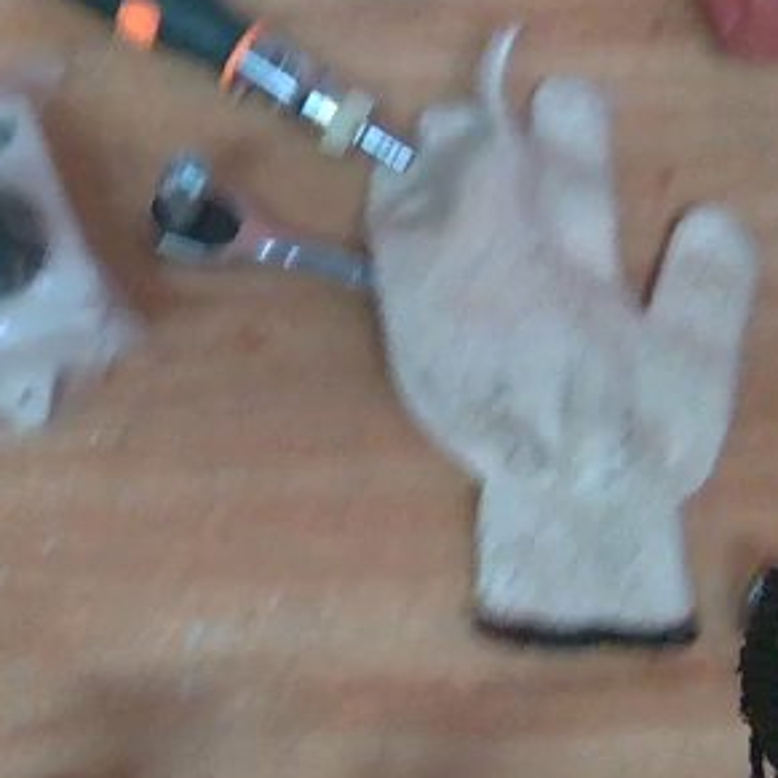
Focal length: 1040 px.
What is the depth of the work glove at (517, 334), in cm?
34.7
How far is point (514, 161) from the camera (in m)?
0.35
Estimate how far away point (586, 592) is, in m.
0.31
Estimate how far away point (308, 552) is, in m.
0.32
